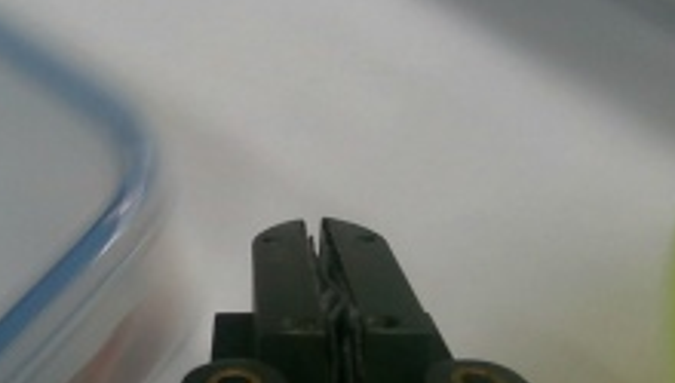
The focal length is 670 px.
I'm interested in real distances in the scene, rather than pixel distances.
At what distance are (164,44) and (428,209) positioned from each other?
0.10m

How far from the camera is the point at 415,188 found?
0.622 feet

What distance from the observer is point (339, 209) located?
0.612 feet

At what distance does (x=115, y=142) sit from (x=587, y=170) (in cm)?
13.6

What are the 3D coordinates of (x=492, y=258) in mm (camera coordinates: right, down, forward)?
(40, 18, 178)

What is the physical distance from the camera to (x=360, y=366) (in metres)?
0.08

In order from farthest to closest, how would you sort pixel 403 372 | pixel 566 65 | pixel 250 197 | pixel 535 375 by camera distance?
pixel 566 65, pixel 250 197, pixel 535 375, pixel 403 372

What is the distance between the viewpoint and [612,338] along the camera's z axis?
0.17 metres

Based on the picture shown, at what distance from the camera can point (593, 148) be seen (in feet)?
0.64

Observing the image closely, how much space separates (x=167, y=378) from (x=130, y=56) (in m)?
0.11

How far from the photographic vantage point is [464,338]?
0.546ft

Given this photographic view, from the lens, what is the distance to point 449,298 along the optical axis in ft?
0.56

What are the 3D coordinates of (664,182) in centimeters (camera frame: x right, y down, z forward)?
(8.7, -0.2, 19.0)

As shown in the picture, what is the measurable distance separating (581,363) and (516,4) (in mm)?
118

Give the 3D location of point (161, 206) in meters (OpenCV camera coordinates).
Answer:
(-0.051, 0.004, 0.187)

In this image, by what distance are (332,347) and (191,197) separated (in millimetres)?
116

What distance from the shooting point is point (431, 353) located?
78 millimetres

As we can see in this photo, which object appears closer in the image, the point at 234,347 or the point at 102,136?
the point at 234,347

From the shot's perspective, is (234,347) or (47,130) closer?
(234,347)

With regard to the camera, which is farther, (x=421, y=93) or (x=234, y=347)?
(x=421, y=93)

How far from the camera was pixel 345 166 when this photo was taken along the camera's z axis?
19.4 centimetres

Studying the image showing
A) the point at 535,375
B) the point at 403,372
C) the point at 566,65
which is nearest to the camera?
the point at 403,372

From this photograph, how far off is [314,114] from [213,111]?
31 millimetres
